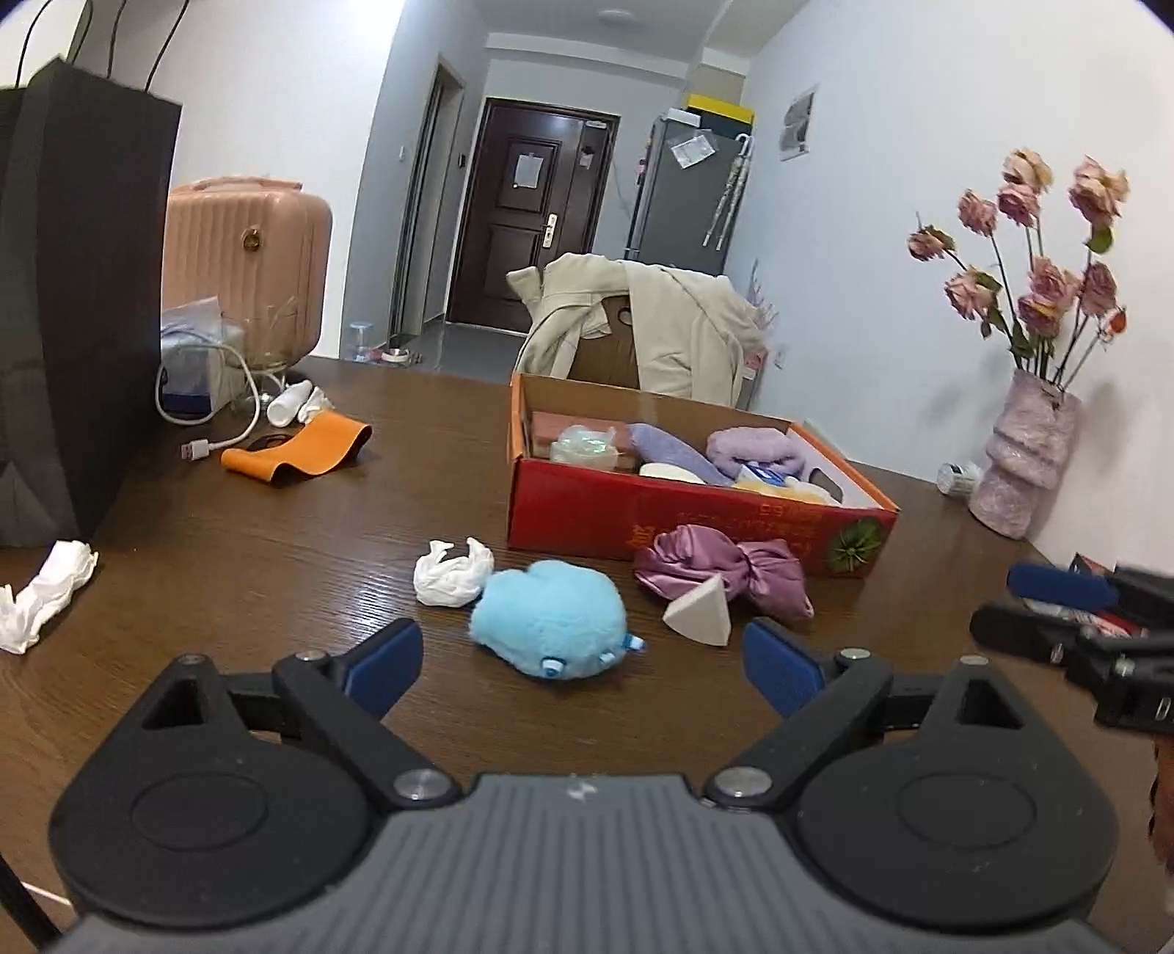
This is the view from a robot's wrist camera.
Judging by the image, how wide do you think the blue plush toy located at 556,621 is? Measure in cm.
Approx. 8.2 cm
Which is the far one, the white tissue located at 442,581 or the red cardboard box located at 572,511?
The red cardboard box
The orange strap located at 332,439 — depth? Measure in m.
Approx. 0.445 m
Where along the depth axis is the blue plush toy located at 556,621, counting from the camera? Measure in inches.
Approx. 10.7 in
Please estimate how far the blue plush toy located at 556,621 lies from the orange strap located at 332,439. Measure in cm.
Approx. 29.1 cm
